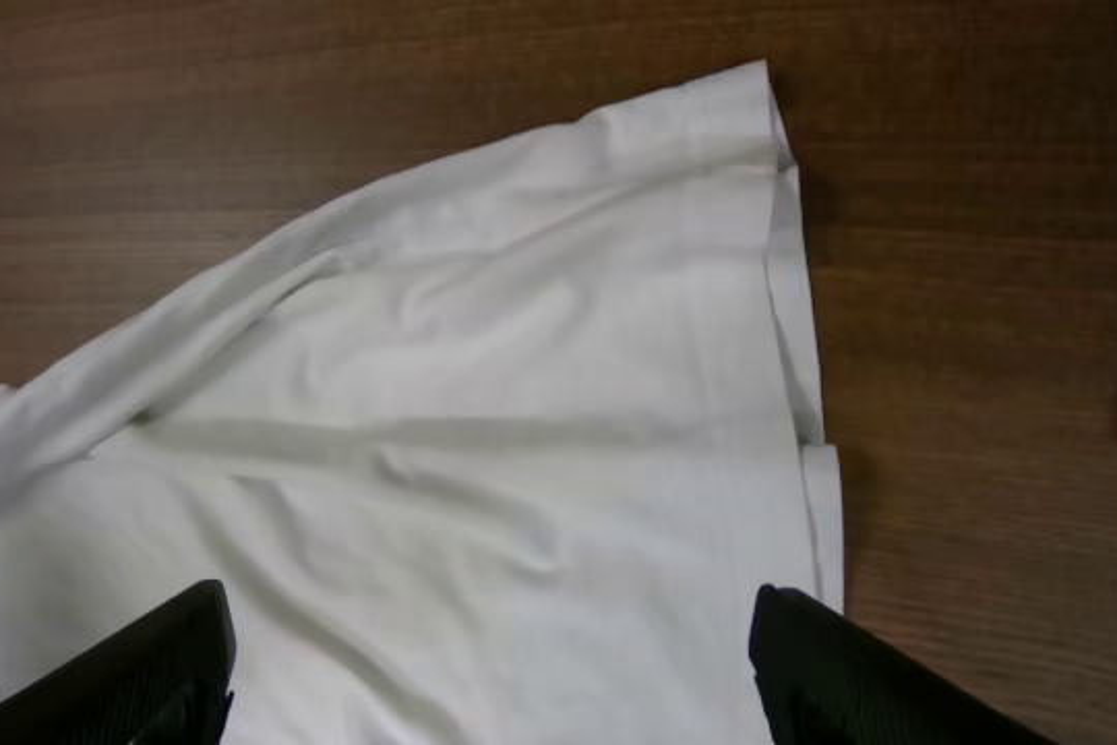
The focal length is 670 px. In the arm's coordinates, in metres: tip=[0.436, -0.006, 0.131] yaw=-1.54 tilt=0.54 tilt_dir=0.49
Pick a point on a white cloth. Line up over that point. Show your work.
White cloth: at (451, 425)
Spot straight below the gripper: (613, 492)
Error right in the picture ≈ -0.059 m
Error up in the picture ≈ 0.023 m
Picture right, in the arm's axes = (cos(yaw), sin(yaw)) = (cos(-1.54), sin(-1.54)) = (0.031, -1.000)
Picture up, in the arm's axes = (-sin(yaw), cos(yaw)) = (1.000, 0.031)
Move = error right × picture right + error up × picture up = -0.059 × (0.031, -1.000) + 0.023 × (1.000, 0.031) = (0.021, 0.060) m
Target = tip + move = (0.436, -0.006) + (0.021, 0.060) = (0.457, 0.054) m
Distance to move = √(0.021² + 0.060²) = 0.064 m
Lined up before the move (within 0.02 m)? 0.064 ≥ 0.02, so no
